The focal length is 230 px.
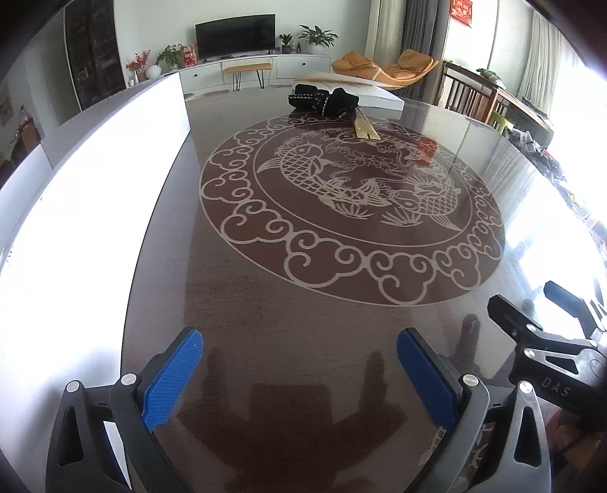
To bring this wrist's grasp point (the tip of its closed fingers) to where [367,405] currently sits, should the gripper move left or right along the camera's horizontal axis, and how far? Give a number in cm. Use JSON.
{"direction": "right", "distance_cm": 3.9}

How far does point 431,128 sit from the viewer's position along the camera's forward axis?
1.112 feet

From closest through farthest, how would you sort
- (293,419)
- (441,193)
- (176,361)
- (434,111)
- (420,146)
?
1. (176,361)
2. (293,419)
3. (441,193)
4. (420,146)
5. (434,111)

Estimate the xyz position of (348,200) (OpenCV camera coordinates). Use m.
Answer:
(0.044, -0.055, 0.196)

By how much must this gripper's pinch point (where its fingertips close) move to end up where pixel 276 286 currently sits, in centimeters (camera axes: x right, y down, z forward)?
(-1.3, -2.0, 1.8)

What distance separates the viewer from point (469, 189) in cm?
22.7

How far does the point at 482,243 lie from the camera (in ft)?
0.58

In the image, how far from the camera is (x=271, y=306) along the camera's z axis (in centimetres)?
14.0

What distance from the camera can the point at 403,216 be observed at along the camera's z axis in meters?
0.19

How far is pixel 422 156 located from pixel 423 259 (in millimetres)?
186

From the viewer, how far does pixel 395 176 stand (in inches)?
8.83

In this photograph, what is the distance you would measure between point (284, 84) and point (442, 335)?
289.2cm

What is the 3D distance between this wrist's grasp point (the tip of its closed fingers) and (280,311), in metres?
0.01

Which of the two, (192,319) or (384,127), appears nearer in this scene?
(192,319)

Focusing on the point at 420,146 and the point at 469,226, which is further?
the point at 420,146

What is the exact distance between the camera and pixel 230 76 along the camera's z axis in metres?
1.89

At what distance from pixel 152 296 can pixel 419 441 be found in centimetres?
19.5

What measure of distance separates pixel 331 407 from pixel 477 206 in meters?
0.26

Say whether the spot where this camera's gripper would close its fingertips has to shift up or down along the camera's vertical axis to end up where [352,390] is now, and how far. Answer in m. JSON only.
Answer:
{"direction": "down", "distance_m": 0.035}

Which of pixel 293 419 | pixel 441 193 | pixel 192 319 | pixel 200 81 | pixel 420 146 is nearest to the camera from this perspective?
pixel 293 419

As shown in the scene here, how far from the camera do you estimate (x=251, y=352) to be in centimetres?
12.4

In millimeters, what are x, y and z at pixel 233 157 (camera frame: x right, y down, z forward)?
(-71, -118, 236)

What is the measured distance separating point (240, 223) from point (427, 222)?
0.535 ft

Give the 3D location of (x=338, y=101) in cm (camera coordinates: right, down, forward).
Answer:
(6.2, -24.2, 28.4)

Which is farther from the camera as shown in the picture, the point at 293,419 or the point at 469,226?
the point at 469,226

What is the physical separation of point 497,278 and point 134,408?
0.846 ft

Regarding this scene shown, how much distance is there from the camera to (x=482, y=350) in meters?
0.12
